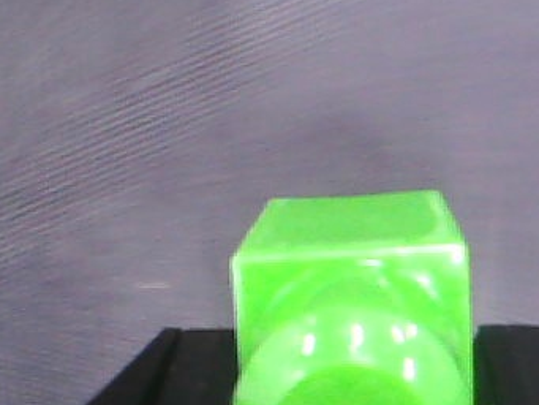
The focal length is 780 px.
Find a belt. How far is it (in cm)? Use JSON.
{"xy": [337, 3], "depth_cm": 17.0}
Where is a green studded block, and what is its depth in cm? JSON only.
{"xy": [353, 272], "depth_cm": 9.7}
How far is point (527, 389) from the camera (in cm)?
8.9
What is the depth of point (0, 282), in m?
0.180
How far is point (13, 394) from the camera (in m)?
0.180
